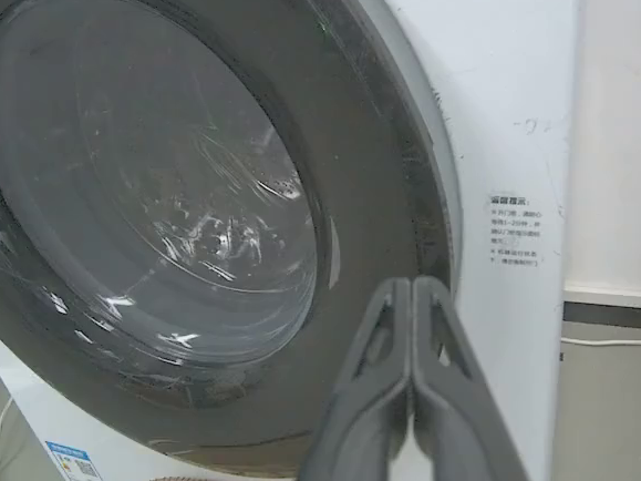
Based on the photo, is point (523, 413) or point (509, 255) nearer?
point (509, 255)

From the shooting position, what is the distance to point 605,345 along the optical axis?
0.884 metres

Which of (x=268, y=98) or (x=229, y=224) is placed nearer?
(x=268, y=98)

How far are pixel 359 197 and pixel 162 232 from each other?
263 mm

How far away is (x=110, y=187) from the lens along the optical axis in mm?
509

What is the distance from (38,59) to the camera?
43.6 centimetres

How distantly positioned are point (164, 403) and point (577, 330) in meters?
0.731

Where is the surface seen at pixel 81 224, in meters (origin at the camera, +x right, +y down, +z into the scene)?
(-0.216, -0.014, 0.533)

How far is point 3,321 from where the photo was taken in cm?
54.0

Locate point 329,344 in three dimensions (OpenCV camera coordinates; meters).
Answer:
(0.007, 0.072, 0.380)

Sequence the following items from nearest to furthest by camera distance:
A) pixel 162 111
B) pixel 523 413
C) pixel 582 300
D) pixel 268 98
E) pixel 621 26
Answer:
pixel 268 98, pixel 523 413, pixel 162 111, pixel 621 26, pixel 582 300

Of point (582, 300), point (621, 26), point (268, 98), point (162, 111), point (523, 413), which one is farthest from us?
point (582, 300)

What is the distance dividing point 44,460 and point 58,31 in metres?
0.735

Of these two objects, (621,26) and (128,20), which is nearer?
(128,20)

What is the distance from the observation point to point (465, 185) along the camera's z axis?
315 millimetres

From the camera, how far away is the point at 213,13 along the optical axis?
0.301 metres

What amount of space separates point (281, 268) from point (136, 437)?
22.3 centimetres

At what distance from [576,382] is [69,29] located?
805 mm

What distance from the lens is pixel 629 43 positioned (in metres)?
0.706

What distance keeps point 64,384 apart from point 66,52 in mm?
300

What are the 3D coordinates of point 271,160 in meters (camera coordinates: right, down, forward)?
(-0.034, -0.058, 0.406)

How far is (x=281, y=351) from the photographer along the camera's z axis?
425 mm

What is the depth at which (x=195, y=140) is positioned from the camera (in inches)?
17.29
